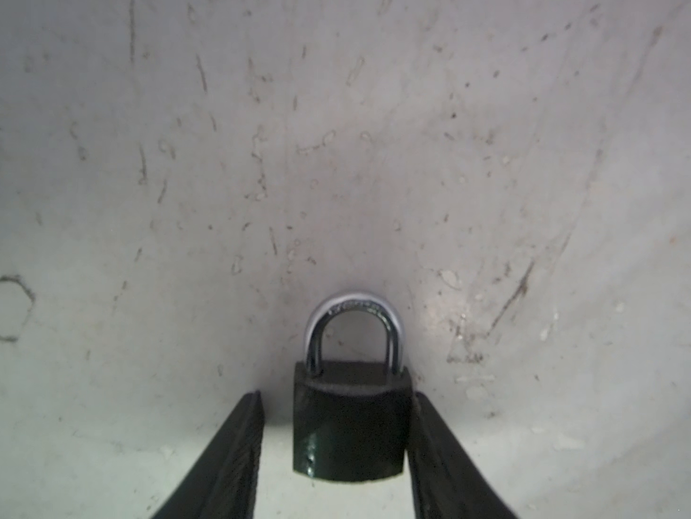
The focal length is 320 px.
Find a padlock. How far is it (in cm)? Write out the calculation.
Position in the image: (351, 397)
Edges: (294, 385), (411, 388)
Apparent size = √((411 − 294)² + (388 − 385)²) = 117 px
Physical size ≈ 3.1 cm
Distance = focal length × physical size ÷ apparent size = 320 × 3.1 ÷ 117 = 8.5 cm
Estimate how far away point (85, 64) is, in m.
0.076
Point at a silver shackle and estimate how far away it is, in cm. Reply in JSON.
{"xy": [351, 301], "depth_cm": 8.8}
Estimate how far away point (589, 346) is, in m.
0.093
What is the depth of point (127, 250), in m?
0.086
